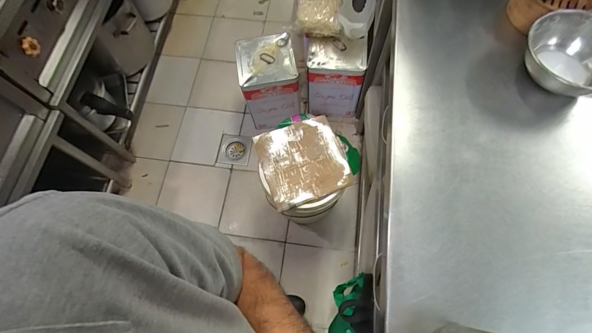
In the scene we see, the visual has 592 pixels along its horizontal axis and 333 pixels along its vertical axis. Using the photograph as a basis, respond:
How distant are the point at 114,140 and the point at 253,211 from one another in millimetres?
660

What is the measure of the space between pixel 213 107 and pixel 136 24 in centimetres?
49.1

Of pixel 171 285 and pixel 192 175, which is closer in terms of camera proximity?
pixel 171 285

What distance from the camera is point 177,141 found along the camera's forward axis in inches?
61.40

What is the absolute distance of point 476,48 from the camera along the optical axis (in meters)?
0.63

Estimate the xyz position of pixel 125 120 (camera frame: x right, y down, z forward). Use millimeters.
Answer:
(-692, -185, 1272)

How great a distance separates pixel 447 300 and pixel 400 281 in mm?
69

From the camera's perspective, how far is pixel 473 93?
1.914 feet

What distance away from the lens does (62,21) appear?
949 mm

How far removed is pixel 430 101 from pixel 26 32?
1.06 meters

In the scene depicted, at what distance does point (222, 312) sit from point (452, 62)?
0.59 meters

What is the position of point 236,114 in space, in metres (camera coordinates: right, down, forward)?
(-0.295, -0.258, 1.556)

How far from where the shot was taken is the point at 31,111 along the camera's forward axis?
33.55 inches

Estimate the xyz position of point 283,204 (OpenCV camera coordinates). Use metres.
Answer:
(-0.039, 0.123, 1.008)

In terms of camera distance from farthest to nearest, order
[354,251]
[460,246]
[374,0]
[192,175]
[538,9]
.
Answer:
[192,175], [354,251], [374,0], [538,9], [460,246]

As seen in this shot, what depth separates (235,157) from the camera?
149.1 centimetres

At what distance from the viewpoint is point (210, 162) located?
4.788 ft

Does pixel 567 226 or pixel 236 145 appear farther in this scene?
pixel 236 145

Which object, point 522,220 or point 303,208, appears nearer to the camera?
point 522,220

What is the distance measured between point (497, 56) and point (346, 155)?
0.52 meters

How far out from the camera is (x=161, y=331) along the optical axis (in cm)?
19.1

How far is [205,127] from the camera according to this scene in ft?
5.14

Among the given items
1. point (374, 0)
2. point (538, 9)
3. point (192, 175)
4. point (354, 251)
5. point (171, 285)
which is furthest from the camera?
point (192, 175)
